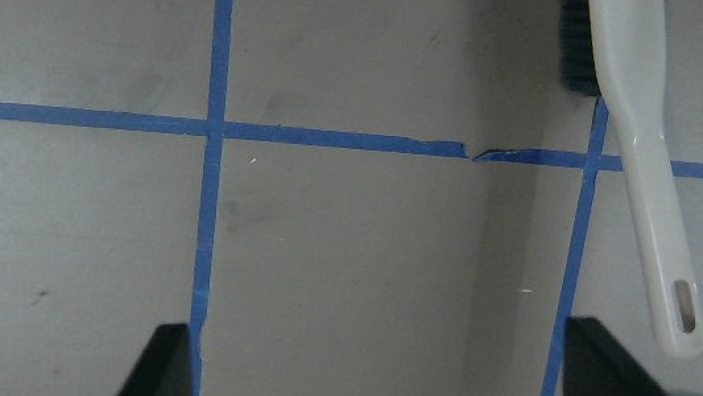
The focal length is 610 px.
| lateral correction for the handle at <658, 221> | Right. |
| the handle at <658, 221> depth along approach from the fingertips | 16cm. |
